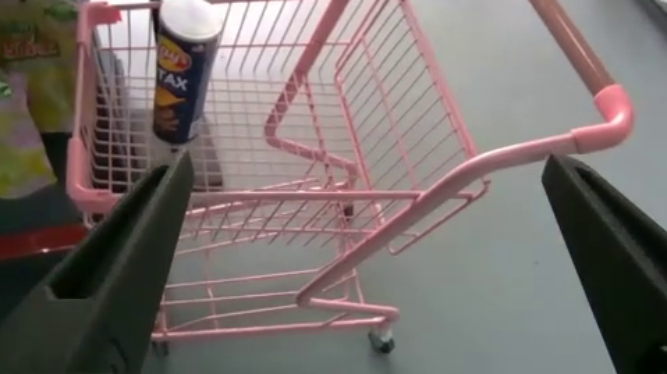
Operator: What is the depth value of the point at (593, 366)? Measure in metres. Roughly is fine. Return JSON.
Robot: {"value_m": 1.33}
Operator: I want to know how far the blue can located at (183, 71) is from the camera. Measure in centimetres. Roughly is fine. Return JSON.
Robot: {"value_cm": 55}
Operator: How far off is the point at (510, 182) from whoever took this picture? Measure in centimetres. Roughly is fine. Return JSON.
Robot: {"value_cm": 161}
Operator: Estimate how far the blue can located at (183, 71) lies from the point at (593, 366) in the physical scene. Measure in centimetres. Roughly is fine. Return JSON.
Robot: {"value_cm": 138}
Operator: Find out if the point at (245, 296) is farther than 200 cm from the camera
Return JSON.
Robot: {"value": false}
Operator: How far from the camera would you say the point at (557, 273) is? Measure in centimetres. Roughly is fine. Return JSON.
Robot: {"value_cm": 147}
